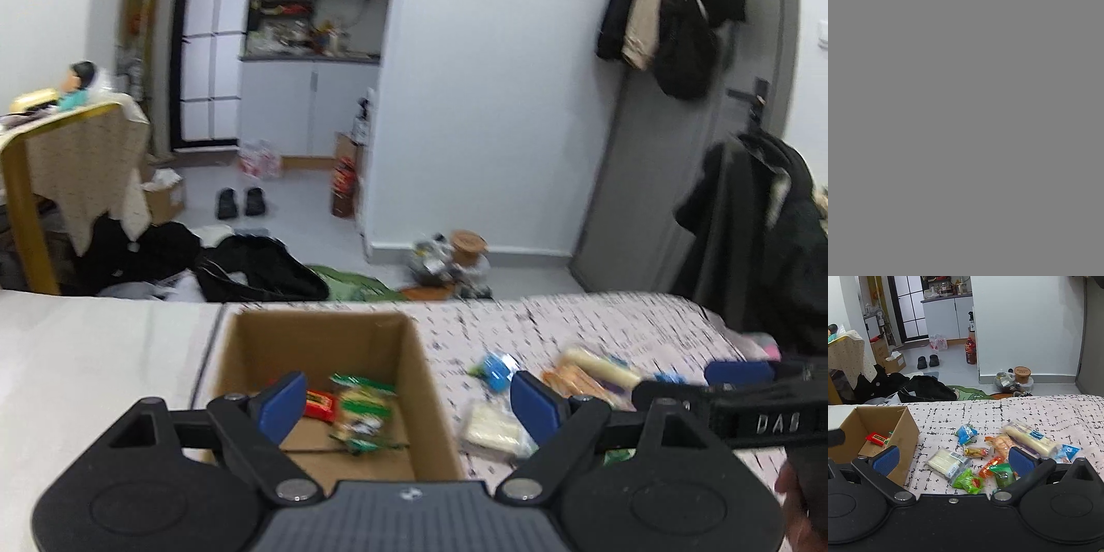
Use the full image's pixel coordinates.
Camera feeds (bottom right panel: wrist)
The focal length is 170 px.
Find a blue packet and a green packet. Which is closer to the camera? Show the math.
Blue packet: at (966, 433), depth ≈ 36.5 cm
Green packet: at (968, 481), depth ≈ 26.4 cm
Depths: 26.4 < 36.5
Closer to the camera: green packet
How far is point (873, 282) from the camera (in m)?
2.27
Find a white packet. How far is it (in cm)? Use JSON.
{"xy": [947, 462], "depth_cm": 30.8}
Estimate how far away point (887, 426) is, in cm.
38.5
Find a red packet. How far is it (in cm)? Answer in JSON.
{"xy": [876, 438], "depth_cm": 38.4}
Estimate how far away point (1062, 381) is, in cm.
130.0
